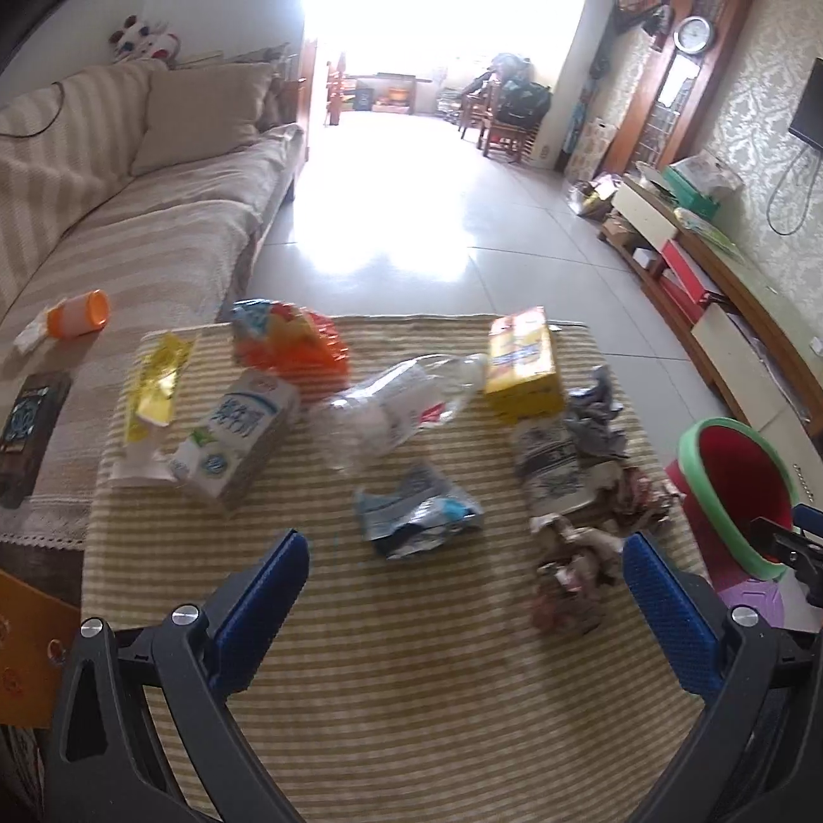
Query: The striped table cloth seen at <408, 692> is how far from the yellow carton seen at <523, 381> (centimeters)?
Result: Roughly 23.8 cm.
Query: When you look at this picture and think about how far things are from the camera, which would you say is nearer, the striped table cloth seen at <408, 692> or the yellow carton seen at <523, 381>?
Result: The striped table cloth.
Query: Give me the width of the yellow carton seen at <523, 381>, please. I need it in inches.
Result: Roughly 2.2 in.
